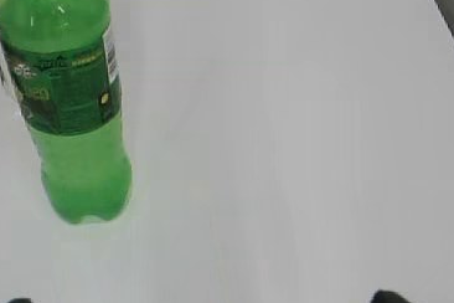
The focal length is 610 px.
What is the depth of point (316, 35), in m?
0.549
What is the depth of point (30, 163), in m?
0.455
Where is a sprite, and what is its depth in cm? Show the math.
Position in the image: (62, 91)
Edges: (12, 93), (117, 62)
Span in pixels = √((117 - 12)² + (93 - 62)²) = 109 px
Physical span ≈ 5.6 cm
Depth = focal length · physical span / span in pixels = 610 · 5.6 / 109 = 31.3 cm
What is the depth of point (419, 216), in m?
0.417
